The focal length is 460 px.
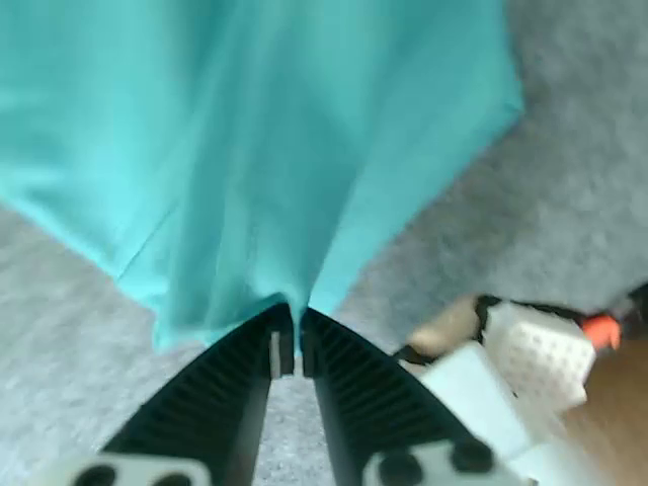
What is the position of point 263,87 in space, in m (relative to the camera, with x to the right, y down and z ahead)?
(-0.016, -0.044, 0.128)

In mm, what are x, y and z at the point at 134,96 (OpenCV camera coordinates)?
(-52, -41, 127)

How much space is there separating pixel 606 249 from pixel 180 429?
0.199 metres

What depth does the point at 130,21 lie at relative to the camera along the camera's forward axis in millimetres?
116

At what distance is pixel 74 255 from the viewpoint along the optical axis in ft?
0.517

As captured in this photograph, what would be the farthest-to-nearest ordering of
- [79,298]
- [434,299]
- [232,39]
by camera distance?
1. [434,299]
2. [79,298]
3. [232,39]

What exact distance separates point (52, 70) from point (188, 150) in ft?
0.131

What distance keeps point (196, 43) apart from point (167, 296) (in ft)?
0.266

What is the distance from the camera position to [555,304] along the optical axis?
0.218 metres

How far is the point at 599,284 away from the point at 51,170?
23.1 centimetres

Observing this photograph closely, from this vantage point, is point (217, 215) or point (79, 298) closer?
point (217, 215)

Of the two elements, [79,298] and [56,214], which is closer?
[56,214]

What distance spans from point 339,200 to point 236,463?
9.1 centimetres

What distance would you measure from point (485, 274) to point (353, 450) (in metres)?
0.137

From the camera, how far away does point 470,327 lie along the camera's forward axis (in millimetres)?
224

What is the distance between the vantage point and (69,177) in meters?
0.138

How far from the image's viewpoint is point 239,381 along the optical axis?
10.0cm

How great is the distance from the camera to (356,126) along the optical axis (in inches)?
5.51

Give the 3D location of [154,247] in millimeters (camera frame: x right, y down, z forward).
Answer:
(-55, 1, 150)

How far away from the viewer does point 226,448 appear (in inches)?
3.21

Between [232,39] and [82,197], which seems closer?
[232,39]

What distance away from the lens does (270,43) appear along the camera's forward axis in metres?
0.122

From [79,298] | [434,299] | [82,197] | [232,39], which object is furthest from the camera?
[434,299]
